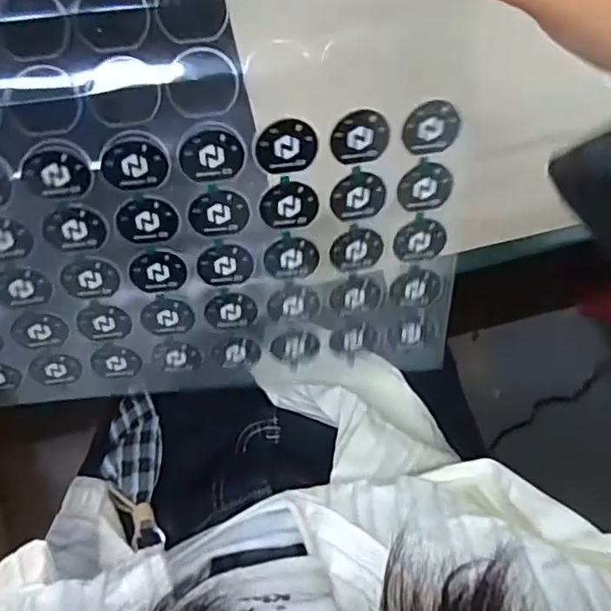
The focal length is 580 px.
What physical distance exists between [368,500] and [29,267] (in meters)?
0.210

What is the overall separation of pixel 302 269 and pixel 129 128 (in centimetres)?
9.7

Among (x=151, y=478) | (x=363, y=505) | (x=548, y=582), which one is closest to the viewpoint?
(x=548, y=582)

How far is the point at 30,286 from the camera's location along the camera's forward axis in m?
0.246

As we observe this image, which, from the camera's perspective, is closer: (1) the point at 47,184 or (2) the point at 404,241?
(1) the point at 47,184

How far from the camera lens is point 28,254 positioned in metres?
0.233

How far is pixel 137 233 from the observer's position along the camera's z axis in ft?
0.766

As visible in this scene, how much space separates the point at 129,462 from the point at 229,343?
0.190 metres

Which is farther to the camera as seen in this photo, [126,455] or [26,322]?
[126,455]

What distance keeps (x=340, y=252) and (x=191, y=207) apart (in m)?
0.069

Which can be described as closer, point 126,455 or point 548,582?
point 548,582

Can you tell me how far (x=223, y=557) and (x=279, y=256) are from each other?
7.70 inches

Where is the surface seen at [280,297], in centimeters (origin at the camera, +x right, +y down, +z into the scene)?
(-1.2, -0.5, 27.1)

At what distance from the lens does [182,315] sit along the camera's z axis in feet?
0.889

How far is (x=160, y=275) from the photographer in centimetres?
25.3

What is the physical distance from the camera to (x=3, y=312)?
0.252 meters

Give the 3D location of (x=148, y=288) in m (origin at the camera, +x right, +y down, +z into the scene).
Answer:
(-0.069, -0.009, 0.255)

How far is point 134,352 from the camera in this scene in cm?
28.5

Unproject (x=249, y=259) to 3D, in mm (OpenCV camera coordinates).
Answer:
(-25, -21, 254)

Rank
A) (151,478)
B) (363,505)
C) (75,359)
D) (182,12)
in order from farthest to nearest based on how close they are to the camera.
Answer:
(151,478) → (363,505) → (75,359) → (182,12)

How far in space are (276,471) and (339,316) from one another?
177 mm

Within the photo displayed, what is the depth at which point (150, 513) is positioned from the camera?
407mm

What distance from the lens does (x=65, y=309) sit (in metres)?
0.260
